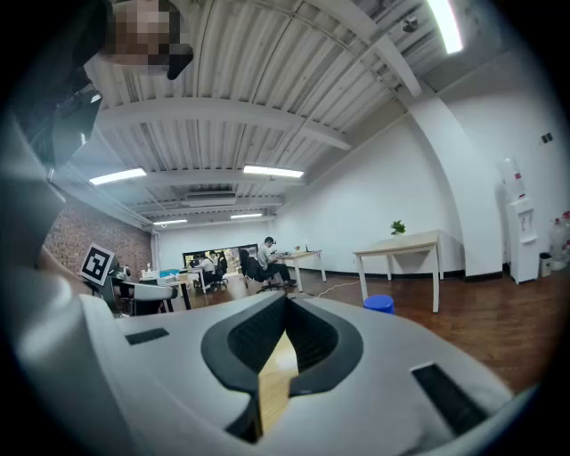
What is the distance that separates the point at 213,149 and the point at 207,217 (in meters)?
3.252

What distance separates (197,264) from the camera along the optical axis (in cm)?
419.7

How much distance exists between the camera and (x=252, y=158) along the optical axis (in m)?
2.771

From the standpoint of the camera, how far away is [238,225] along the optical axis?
540.5 centimetres

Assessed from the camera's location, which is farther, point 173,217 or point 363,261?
point 173,217

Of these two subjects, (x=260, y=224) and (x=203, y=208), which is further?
(x=260, y=224)

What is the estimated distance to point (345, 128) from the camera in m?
2.221

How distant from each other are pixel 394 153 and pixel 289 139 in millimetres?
1931

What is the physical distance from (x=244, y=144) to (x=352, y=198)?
7.952 ft

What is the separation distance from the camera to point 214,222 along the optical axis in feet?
15.862

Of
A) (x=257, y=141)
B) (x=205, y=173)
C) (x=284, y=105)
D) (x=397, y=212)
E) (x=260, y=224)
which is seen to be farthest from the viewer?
(x=260, y=224)

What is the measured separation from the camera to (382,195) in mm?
2074

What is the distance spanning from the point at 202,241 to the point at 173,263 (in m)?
1.422

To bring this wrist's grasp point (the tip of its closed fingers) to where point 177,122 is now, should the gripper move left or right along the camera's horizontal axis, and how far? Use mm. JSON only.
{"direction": "left", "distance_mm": 1592}

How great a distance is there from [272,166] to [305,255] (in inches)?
74.42

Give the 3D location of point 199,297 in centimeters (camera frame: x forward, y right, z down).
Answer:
(296.5, -228.7, 189.6)

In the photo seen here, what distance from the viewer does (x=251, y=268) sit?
259.3 cm

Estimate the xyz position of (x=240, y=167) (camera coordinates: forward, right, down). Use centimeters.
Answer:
(299.0, -108.9, -140.2)

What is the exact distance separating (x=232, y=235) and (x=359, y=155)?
16.394 ft

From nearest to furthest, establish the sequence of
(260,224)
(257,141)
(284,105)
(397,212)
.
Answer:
1. (284,105)
2. (397,212)
3. (257,141)
4. (260,224)

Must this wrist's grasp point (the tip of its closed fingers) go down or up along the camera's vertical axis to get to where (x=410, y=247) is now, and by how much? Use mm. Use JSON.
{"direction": "down", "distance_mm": 153}

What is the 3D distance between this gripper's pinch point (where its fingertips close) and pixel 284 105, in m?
2.377

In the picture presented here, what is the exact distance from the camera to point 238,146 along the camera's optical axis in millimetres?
2290

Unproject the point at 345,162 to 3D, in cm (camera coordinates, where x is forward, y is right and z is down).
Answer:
(264.2, 129.8, -139.3)

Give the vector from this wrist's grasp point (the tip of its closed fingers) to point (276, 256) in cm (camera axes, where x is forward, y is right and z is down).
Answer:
(284.5, -19.3, 62.9)

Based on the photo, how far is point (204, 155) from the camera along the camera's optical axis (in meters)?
2.261

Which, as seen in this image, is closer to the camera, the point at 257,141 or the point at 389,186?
the point at 389,186
